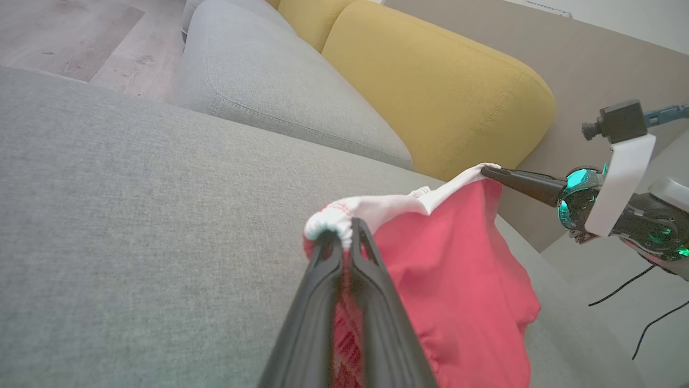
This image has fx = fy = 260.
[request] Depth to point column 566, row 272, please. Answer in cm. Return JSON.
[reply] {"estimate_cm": 87.2}
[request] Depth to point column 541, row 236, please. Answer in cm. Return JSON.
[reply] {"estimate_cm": 83.4}
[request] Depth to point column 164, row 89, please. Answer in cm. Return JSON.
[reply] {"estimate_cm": 100.6}
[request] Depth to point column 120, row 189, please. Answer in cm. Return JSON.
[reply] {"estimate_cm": 15.4}
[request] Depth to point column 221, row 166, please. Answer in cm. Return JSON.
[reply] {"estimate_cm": 21.8}
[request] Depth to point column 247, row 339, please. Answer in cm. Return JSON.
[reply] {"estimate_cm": 12.9}
